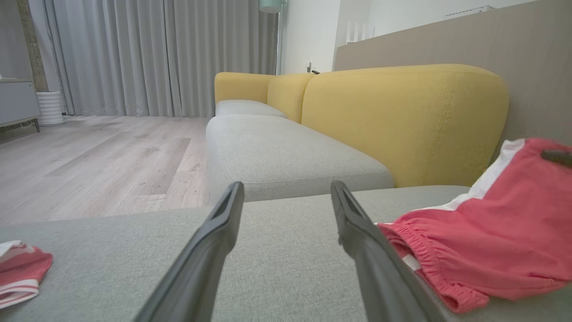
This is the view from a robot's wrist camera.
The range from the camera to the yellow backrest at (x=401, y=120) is 29.4 in.
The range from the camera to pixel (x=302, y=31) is 94.4 in.
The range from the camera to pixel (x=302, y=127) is 46.4 in.
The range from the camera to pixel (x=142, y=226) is 11.9 in.
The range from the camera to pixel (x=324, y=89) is 51.3 in.
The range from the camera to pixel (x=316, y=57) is 81.4 in.
